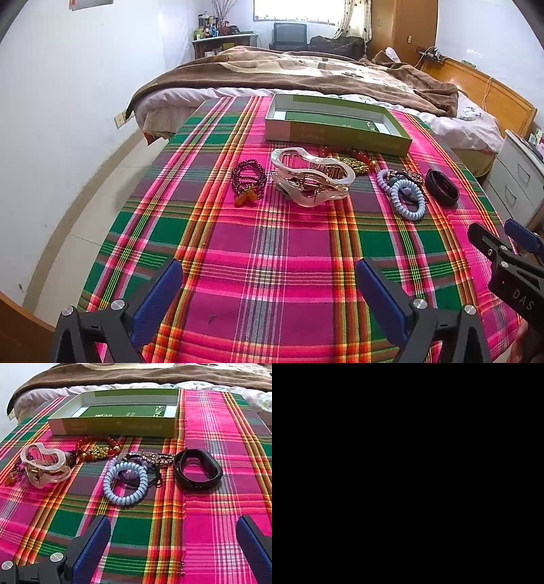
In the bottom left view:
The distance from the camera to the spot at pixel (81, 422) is 0.32 meters.
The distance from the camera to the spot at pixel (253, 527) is 0.08 meters.
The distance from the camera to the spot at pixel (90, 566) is 0.08 meters.
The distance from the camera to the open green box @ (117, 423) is 0.30 meters.
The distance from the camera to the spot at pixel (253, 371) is 0.91 meters.
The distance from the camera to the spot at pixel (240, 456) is 0.24 meters.
